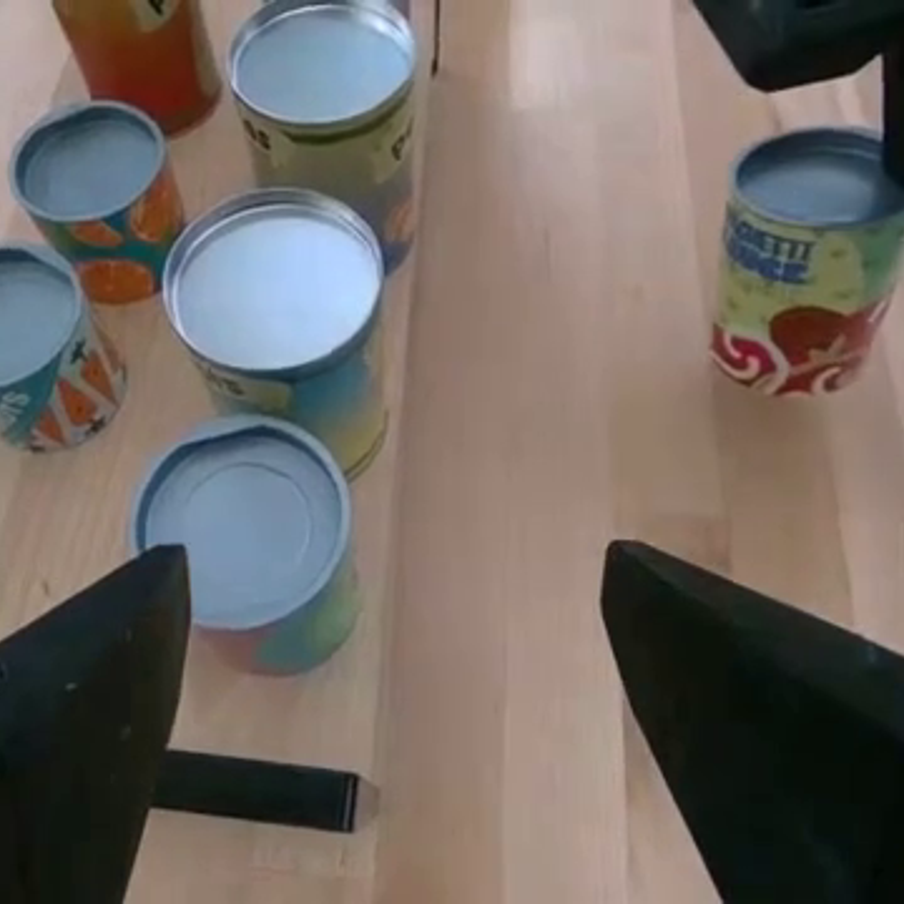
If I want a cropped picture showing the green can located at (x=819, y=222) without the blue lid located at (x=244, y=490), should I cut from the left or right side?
left

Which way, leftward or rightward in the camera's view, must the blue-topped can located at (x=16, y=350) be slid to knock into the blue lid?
rightward

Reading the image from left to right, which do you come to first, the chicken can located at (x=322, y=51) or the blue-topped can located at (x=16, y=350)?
the blue-topped can

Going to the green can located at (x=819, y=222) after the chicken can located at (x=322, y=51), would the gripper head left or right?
right

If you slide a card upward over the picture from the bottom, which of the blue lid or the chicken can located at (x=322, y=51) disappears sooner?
the blue lid

